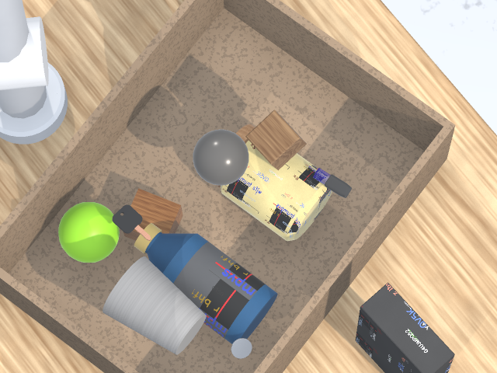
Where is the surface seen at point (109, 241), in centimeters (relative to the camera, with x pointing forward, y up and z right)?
(223.4, -5.6, -14.3)

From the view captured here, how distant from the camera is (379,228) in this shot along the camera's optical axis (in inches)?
85.89

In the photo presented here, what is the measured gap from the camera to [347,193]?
7.243ft

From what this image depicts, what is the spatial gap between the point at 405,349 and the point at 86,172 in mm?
418

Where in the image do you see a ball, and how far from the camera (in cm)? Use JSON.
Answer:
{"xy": [220, 157], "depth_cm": 217.0}

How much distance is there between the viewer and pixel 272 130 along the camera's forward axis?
2.183 m

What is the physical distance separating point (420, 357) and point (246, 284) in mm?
206

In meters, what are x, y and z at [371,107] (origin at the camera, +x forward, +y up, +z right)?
(2.297, 0.083, 0.130)

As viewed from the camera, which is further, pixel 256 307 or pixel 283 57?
pixel 283 57

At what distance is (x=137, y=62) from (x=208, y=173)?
139 millimetres

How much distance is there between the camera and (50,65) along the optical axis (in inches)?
90.74

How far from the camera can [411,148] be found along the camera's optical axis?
90.67 inches

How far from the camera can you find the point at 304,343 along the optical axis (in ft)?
7.370

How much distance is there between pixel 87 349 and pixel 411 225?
1.218ft

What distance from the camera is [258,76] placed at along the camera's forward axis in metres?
2.328

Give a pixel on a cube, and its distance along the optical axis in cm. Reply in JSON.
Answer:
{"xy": [276, 140], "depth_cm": 218.1}

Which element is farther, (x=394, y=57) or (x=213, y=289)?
(x=394, y=57)

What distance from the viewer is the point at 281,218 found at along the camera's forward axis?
221.7 cm
